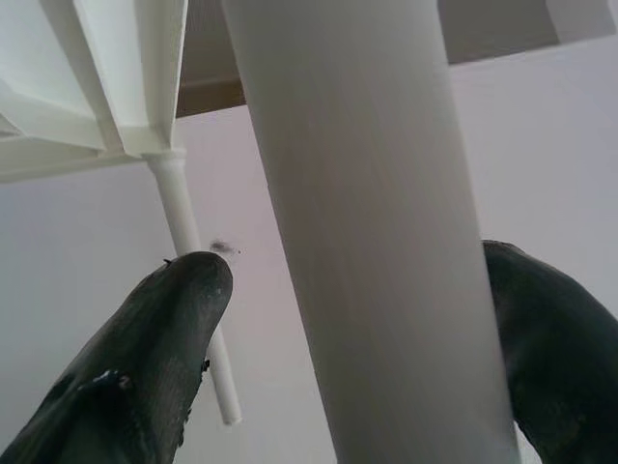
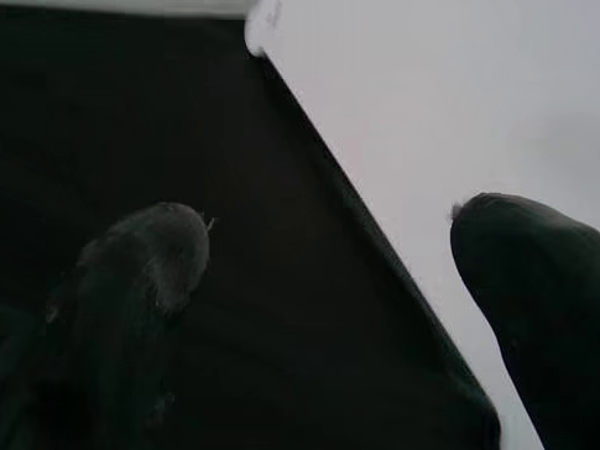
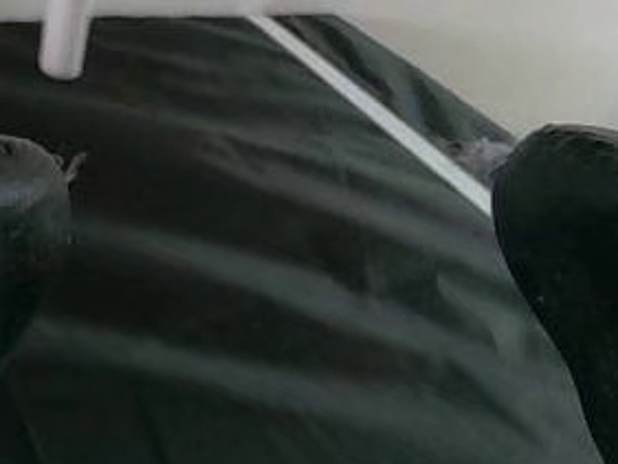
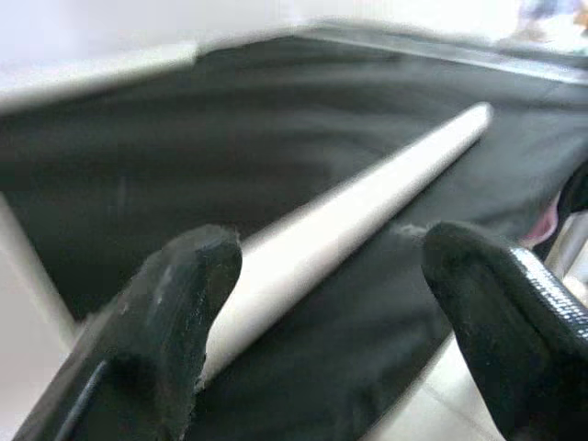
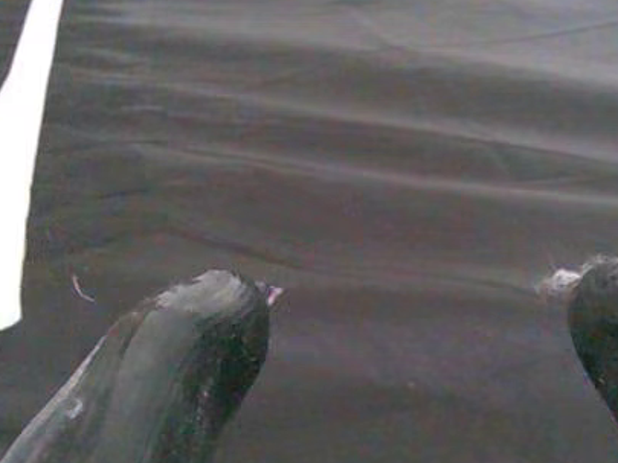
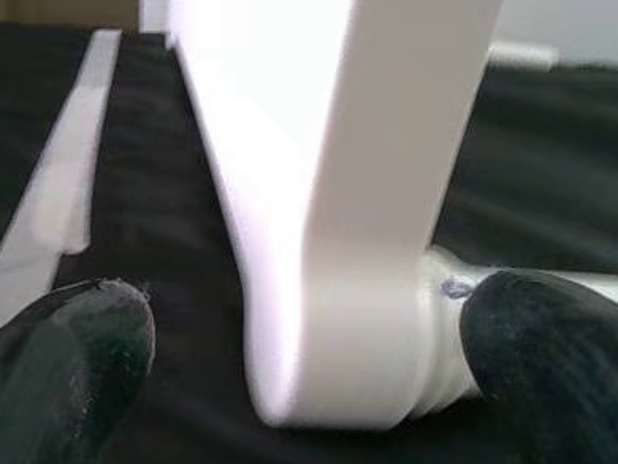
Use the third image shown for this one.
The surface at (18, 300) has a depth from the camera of 0.087 m.
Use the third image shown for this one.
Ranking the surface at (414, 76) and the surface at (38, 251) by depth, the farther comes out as the surface at (414, 76).
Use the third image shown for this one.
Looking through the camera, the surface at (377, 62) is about 0.776 m away.
